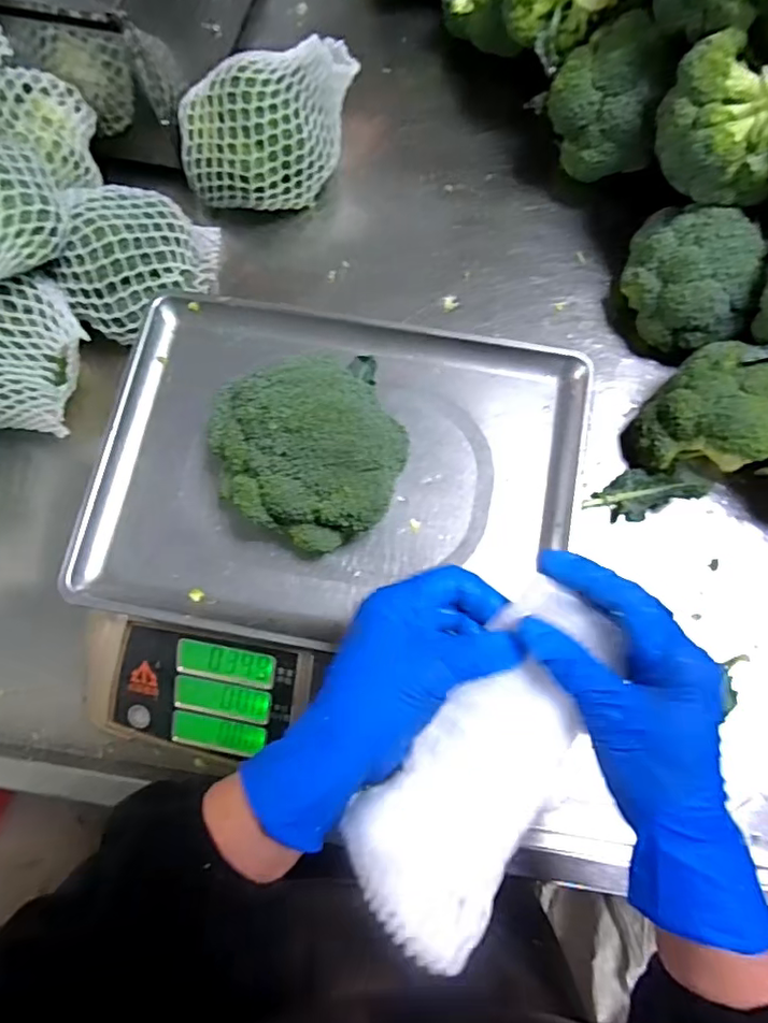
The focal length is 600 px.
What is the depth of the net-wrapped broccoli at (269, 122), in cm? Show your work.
Edge pixels: (178, 122), (341, 122)
Actual span ≈ 15.6 cm
Apparent span = 341 − 178 = 163 px
Distance = focal length × actual span ÷ apparent span = 600 × 15.6 ÷ 163 = 57.4 cm
